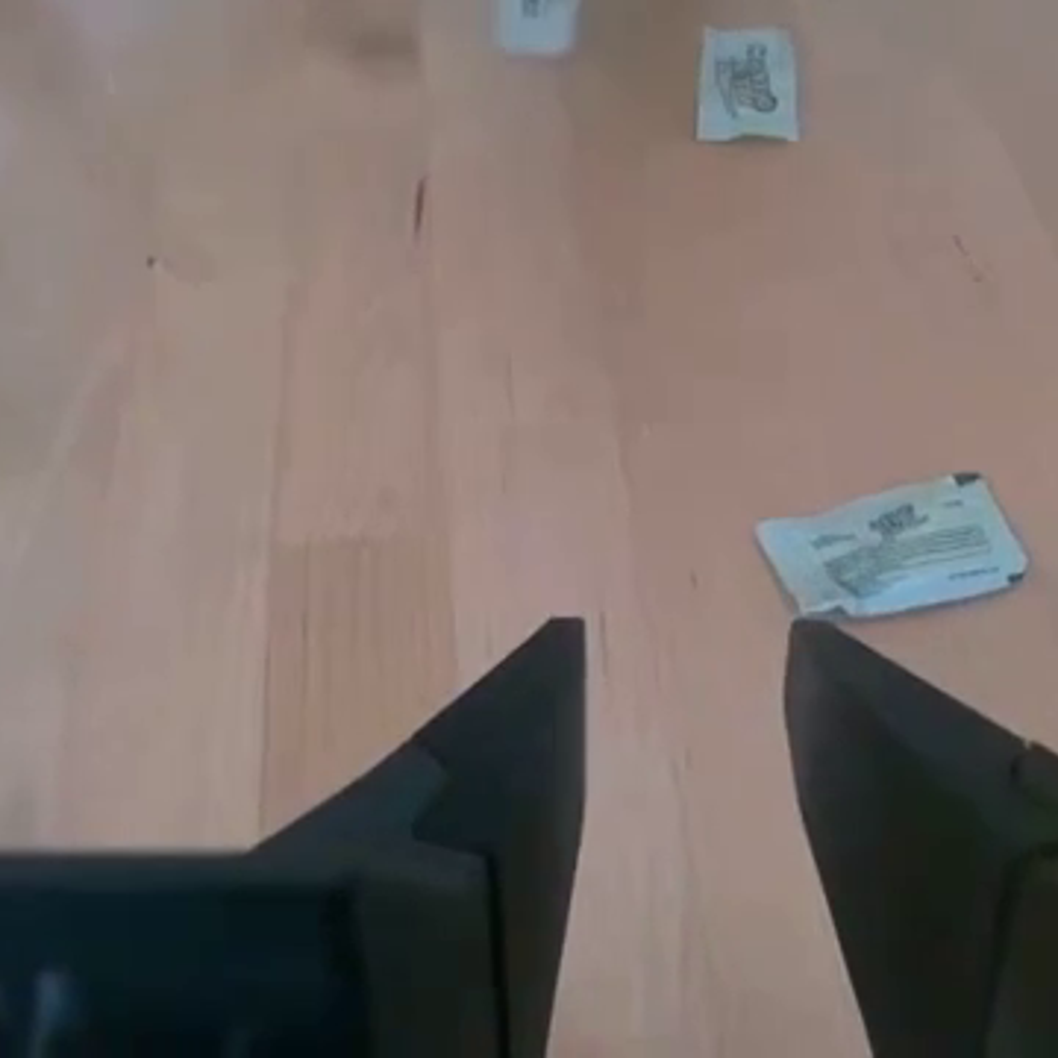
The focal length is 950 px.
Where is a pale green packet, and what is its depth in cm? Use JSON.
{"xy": [915, 548], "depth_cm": 23.3}
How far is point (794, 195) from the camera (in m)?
0.302
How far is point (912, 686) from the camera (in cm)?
8.6
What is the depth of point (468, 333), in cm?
27.8
